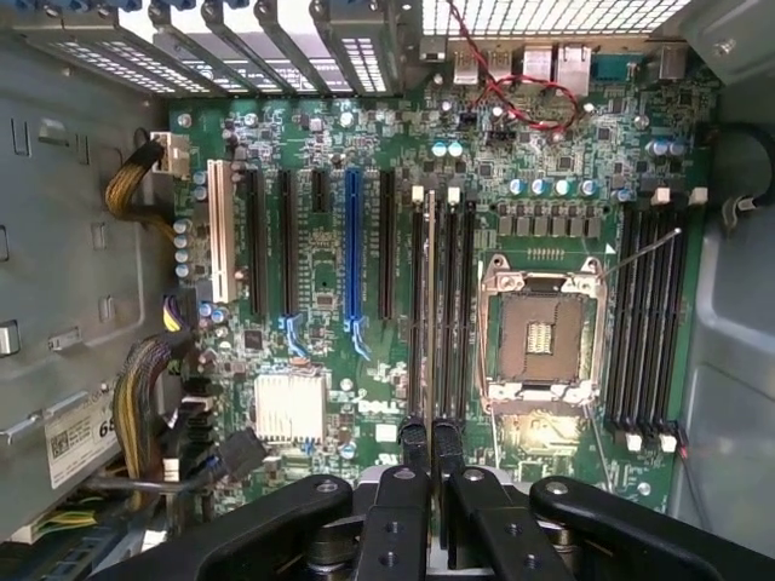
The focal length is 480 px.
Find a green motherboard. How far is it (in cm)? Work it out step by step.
Position in the image: (316, 360)
Edges: (182, 283), (618, 283)
Size in the image = 618 - 182 = 436 px
Real size: about 27.3 cm
Distance = focal length * real size / size in the image = 480 * 27.3 / 436 = 30.1 cm
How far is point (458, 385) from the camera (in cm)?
30.3
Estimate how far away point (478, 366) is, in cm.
30.1
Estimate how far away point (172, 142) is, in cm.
27.3
